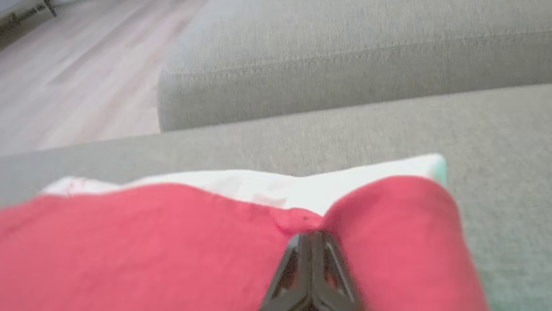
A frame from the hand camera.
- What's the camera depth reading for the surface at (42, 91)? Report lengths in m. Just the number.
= 1.534
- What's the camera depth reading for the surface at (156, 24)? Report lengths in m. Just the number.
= 1.925
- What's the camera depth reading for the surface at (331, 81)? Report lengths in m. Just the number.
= 0.388
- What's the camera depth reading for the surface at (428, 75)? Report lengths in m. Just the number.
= 0.364
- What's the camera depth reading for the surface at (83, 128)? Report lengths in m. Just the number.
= 1.173
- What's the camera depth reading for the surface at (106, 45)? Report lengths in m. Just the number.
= 1.817
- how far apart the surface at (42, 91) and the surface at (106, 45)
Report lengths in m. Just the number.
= 0.404
